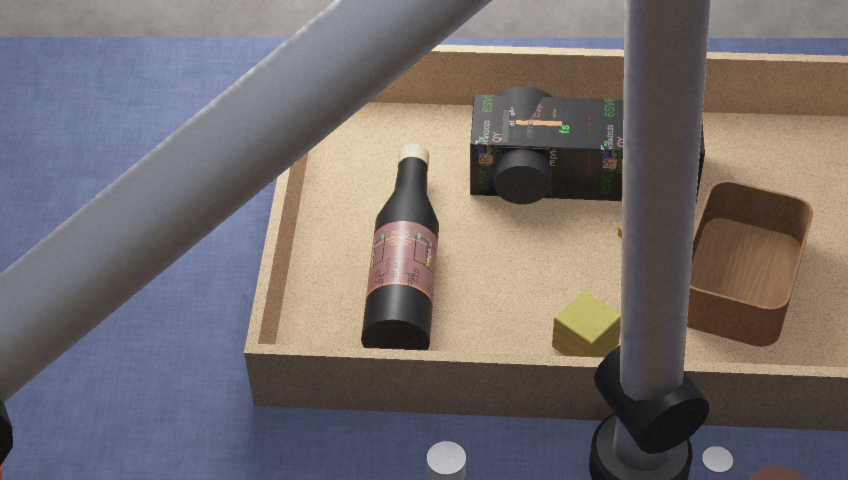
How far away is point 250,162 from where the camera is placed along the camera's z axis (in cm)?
65.3

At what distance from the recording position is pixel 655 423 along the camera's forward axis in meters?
1.058

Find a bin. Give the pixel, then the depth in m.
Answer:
(746, 261), 1.319 m

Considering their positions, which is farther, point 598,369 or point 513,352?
point 513,352

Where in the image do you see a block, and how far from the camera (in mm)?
[586,328], 1219 mm

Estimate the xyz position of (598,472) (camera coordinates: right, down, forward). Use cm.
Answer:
(14.1, 18.8, 114.3)

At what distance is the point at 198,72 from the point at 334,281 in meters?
0.341

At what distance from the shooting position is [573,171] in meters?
1.352

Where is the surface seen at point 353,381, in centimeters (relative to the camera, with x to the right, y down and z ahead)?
(-5.9, 11.9, 119.1)

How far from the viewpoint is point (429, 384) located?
118.7 cm

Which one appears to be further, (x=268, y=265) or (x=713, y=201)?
(x=713, y=201)

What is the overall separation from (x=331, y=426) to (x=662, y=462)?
0.282 m

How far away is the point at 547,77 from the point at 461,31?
0.896 feet

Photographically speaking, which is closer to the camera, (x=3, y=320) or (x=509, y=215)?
(x=3, y=320)

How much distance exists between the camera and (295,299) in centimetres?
130.3

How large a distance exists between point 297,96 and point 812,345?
0.742 m

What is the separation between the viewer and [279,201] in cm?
128.8

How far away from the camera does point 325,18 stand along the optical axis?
66.2 centimetres

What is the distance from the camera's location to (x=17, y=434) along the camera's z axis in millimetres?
1212
